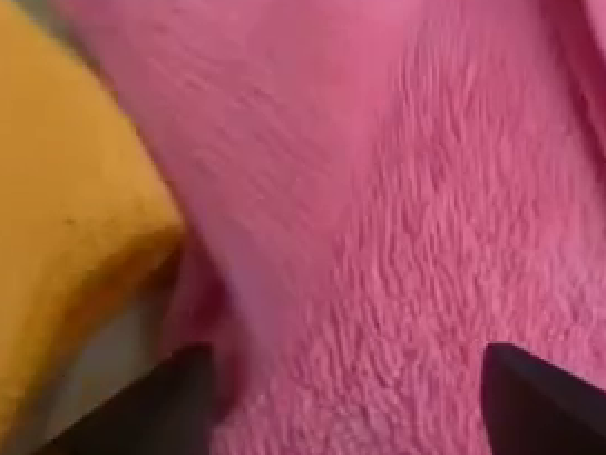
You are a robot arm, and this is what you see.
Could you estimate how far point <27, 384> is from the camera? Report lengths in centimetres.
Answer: Estimated at 9.8 centimetres.
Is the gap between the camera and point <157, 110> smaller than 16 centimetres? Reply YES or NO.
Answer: YES
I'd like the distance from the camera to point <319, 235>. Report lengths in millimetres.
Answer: That's 119 millimetres.
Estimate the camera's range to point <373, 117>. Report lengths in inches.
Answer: Its depth is about 5.1 inches.
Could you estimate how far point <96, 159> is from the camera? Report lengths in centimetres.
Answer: It's 10.0 centimetres away.
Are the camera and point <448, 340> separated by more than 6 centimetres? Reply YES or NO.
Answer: YES
